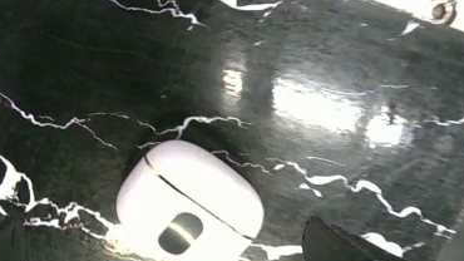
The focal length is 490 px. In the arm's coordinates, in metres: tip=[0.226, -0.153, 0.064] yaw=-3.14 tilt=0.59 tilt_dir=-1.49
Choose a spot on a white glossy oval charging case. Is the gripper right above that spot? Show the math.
White glossy oval charging case: pixel (183, 206)
Going straight down, the gripper lands at: (165, 191)
Offset right in the image ≈ 0.007 m
Offset up in the image ≈ -0.005 m
Image right, in the arm's axes = (cos(yaw), sin(yaw)) = (cos(-3.14), sin(-3.14)) = (-1.000, -0.002)
Image up, in the arm's axes = (-sin(yaw), cos(yaw)) = (0.002, -1.000)
Move = offset right × image right + offset up × image up = 0.007 × (-1.000, -0.002) + (-0.005) × (0.002, -1.000) = (-0.007, 0.005) m
New position = tip + move = (0.226, -0.153) + (-0.007, 0.005) = (0.219, -0.148) m
Length of the move = √((-0.007)² + 0.005²) = 0.009 m
Lined up (within 0.02 m)? 0.009 < 0.02, so yes
